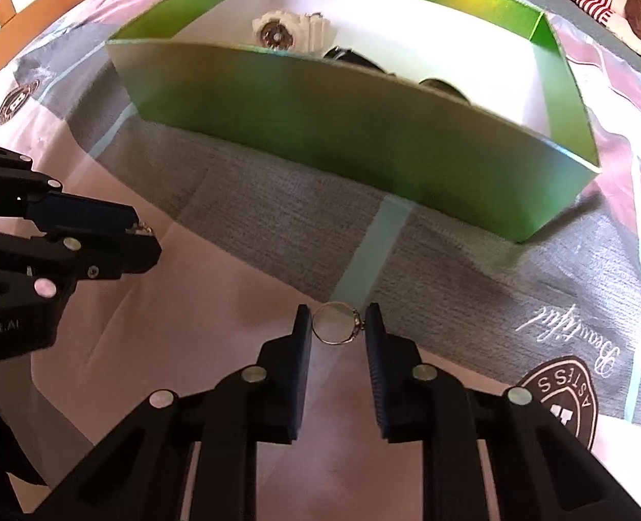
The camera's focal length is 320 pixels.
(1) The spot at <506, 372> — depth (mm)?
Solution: 130 mm
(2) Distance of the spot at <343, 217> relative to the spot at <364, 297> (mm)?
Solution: 42 mm
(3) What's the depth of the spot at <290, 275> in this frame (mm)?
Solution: 150 mm
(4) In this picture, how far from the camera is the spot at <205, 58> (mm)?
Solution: 120 mm
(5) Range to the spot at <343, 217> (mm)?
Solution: 159 mm
